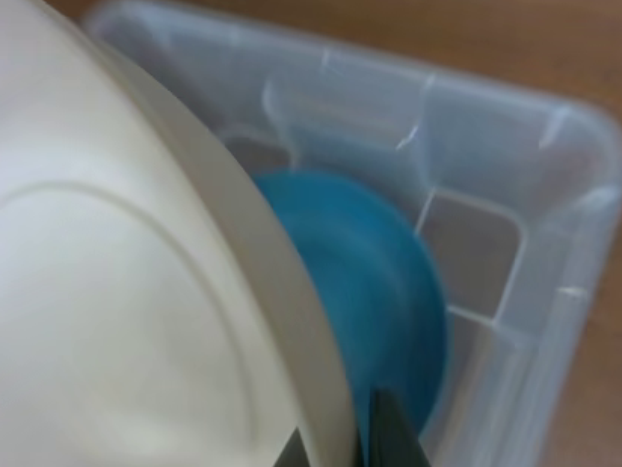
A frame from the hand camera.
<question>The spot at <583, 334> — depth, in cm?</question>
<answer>About 29.9 cm</answer>
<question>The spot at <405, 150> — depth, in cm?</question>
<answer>About 30.0 cm</answer>
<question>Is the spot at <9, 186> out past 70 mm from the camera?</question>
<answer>Yes</answer>
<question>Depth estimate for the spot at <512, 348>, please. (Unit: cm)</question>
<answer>About 31.0 cm</answer>
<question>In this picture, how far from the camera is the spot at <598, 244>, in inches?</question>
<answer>About 7.5 in</answer>
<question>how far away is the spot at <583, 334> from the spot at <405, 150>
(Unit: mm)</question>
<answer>About 163 mm</answer>
